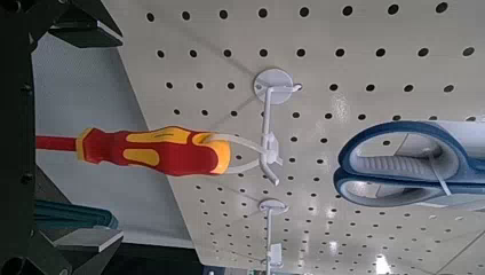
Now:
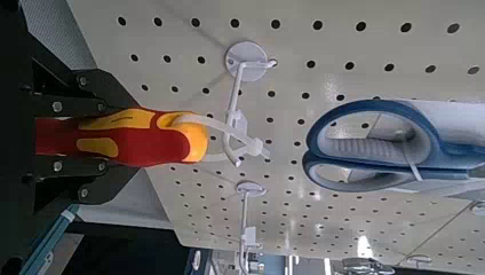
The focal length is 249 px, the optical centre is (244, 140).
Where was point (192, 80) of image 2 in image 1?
[222, 104]
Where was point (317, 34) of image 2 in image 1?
[340, 61]
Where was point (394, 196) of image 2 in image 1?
[417, 212]
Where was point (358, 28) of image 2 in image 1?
[378, 54]
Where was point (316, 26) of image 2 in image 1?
[338, 54]
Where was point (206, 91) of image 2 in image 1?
[234, 113]
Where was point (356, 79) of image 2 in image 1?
[377, 100]
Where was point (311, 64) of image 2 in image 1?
[334, 87]
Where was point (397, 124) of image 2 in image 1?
[424, 142]
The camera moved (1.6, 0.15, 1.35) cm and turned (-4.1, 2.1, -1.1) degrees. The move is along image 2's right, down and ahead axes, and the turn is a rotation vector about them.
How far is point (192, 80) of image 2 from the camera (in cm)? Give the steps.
In image 1: (222, 104)
Lens distortion: small
Corrected for the turn = (222, 104) rotated by (4.1, -2.1, 1.1) degrees = (213, 85)
Disparity in x = 213 − 192 = 21 px
Pixels from centre = 213 − 244 = -31 px
Depth = (focal length × move right − pixels from centre × move ahead) / disparity = (249 × 1.6 − (-31) × 1.35) / 21 = (398.4 − (-41.85)) / 21 = 440.25 / 21 = 21.0 cm
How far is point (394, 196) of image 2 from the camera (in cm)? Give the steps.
In image 1: (417, 212)
Lens distortion: small
Corrected for the turn = (417, 212) rotated by (4.1, -2.1, 1.1) degrees = (400, 195)
Disparity in x = 400 − 394 = 6 px, too small to triangulate
Estimated depth ≈ 29.4 cm
